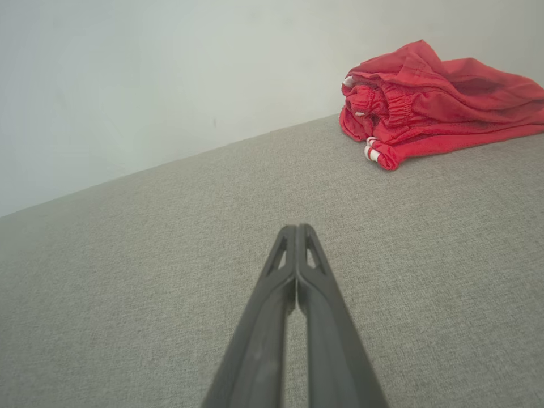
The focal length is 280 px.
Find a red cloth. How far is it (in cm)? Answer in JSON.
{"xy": [436, 106], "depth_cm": 26.1}
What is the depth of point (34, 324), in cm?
22.4
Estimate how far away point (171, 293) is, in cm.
21.6
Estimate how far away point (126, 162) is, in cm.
62.3
